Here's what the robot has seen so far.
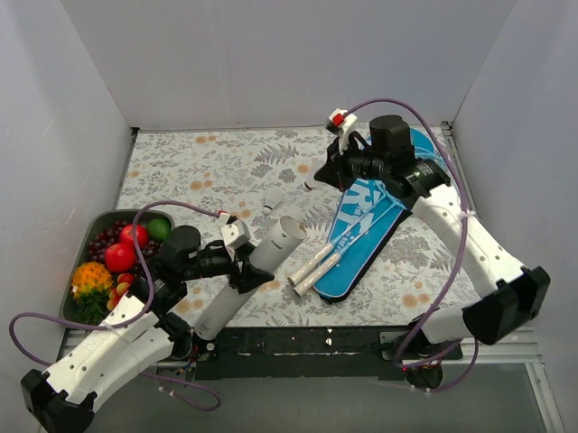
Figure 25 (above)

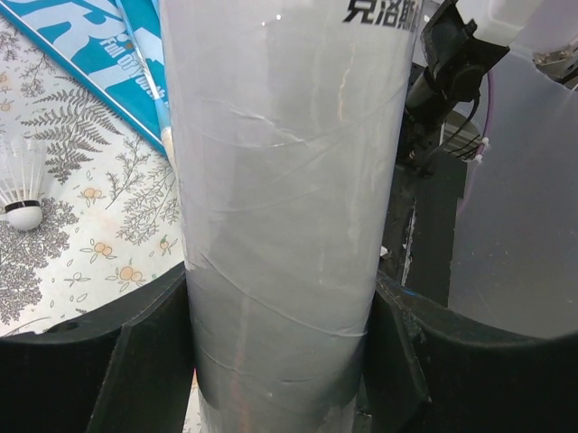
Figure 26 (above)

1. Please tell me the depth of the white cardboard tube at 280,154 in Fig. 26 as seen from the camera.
~73 millimeters
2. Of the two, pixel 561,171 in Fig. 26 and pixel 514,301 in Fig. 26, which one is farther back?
Pixel 561,171 in Fig. 26
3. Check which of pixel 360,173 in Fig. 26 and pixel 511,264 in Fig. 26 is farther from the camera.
Pixel 511,264 in Fig. 26
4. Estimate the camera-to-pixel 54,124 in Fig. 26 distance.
~377 millimeters
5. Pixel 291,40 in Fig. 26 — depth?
~65 millimeters
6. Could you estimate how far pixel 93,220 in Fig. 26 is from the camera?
~341 millimeters
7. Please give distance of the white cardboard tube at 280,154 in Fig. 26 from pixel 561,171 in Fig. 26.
~620 millimeters
